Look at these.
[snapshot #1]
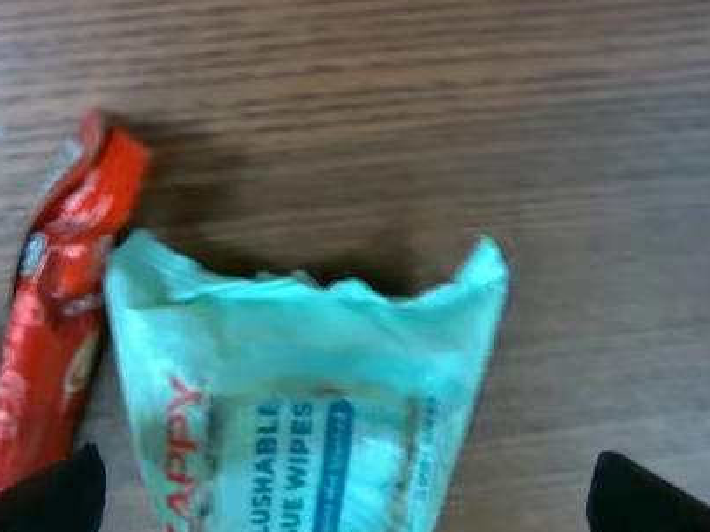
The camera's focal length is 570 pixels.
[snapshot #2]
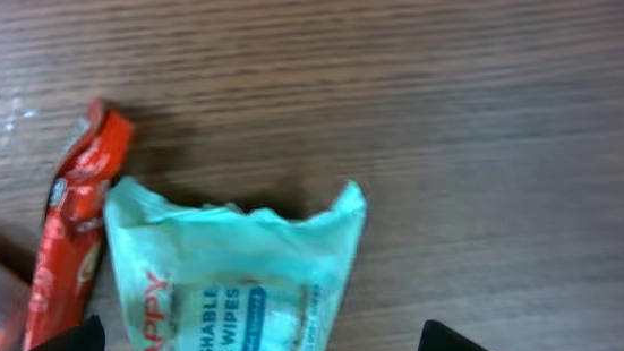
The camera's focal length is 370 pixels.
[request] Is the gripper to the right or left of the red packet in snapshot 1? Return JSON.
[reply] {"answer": "right"}
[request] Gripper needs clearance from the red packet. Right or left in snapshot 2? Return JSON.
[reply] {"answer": "right"}
